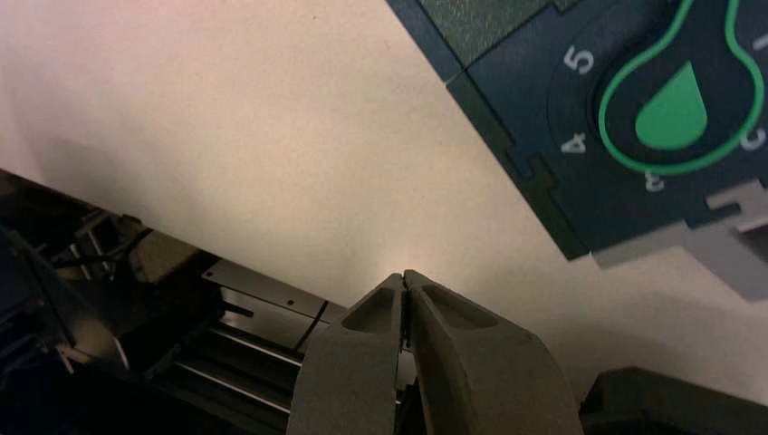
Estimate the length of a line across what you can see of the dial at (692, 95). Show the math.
Physical size ≈ 4.0 cm
Opposite edges: (644, 49), (740, 140)
Size in pixels = √((740 - 644)² + (140 - 49)²) = 132 px
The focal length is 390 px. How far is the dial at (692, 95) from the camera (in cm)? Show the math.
Depth = focal length × physical size / size in pixels = 390 × 4.0 / 132 = 11.8 cm
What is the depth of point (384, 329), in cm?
8.9
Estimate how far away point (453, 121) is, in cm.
25.6
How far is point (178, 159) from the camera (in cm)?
36.9
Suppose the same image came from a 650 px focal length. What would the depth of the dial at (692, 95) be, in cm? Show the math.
Depth = focal length × physical size / size in pixels = 650 × 4.0 / 132 = 19.7 cm
